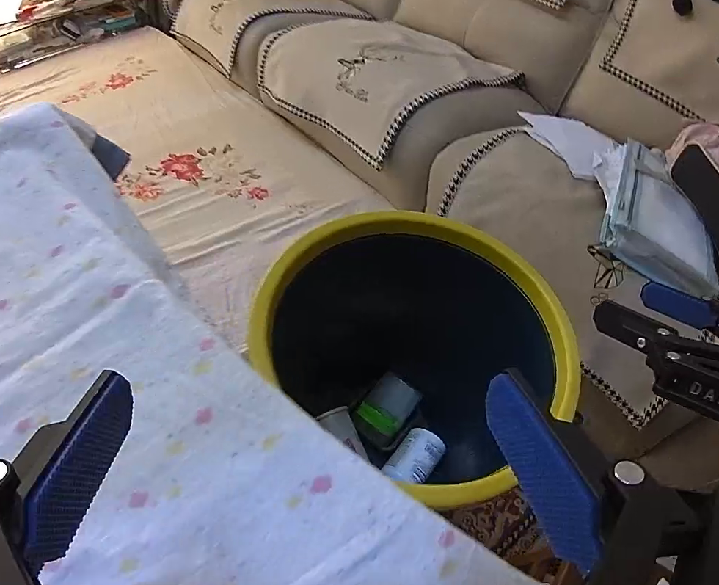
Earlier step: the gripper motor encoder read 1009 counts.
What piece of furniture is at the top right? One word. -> Sofa
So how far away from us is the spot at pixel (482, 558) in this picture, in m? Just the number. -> 0.169
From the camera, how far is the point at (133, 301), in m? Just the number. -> 0.219
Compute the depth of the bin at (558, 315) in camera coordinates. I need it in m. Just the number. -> 0.322
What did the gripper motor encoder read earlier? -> 1009 counts
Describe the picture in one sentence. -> Blue-padded gripper fingers are near a dark bin with a yellow rim holding a few items, beside a beige sofa and a white cloth with pink and yellow spots.
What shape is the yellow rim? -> Round, like a ring
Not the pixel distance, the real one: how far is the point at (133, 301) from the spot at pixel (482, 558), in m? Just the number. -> 0.214
